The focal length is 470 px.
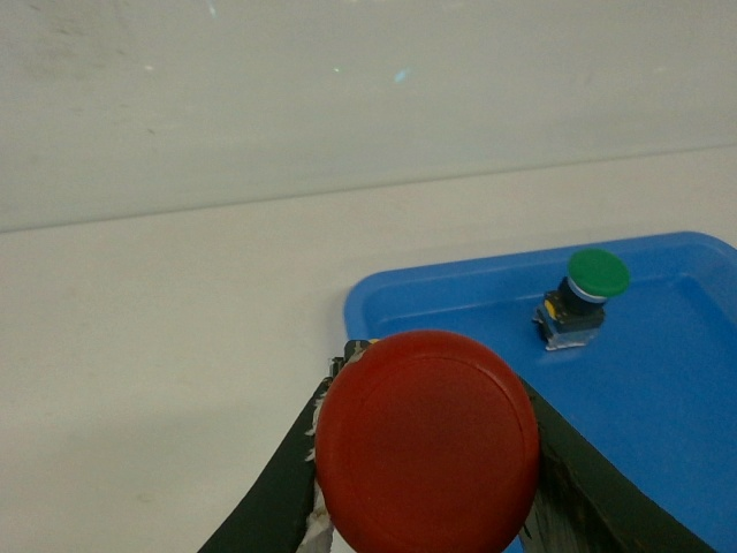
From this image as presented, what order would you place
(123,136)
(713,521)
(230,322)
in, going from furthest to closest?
1. (123,136)
2. (230,322)
3. (713,521)

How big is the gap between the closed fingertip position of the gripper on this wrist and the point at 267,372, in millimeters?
240

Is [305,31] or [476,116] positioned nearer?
[305,31]

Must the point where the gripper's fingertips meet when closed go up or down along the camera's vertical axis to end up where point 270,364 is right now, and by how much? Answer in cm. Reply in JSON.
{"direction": "down", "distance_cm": 2.9}

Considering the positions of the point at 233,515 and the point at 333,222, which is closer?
the point at 233,515

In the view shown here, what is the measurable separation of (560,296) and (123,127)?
14.80 inches

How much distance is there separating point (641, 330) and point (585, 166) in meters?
0.218

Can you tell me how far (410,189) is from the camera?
17.99 inches

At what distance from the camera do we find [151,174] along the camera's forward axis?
420mm

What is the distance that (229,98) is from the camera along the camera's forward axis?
39.6 cm

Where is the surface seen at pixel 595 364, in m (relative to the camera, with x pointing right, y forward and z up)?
(0.157, 0.334, -0.053)

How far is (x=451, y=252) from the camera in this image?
40.0 centimetres

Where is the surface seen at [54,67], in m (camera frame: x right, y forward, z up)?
(-0.248, 0.353, 0.172)

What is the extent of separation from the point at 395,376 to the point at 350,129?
40.2 cm

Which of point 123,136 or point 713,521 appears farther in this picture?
point 123,136

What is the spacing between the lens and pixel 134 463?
28.1 cm

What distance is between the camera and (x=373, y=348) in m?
0.077

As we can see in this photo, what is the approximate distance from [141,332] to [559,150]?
0.449 meters

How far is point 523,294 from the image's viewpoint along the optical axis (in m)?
0.363

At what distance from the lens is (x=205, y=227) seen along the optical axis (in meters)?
0.411

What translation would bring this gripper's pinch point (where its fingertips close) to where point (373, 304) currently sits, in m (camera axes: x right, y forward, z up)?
(-0.012, 0.231, 0.013)

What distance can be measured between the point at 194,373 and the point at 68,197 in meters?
0.228

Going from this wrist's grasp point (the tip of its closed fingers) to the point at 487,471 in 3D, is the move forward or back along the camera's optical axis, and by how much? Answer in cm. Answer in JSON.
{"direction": "back", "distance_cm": 3.1}

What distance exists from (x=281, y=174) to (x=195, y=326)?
0.179m

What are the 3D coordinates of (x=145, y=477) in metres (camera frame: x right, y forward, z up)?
(-0.139, 0.277, -0.112)

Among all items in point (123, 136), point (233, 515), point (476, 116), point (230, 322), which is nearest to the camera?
point (233, 515)

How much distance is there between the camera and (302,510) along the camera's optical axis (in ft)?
0.207
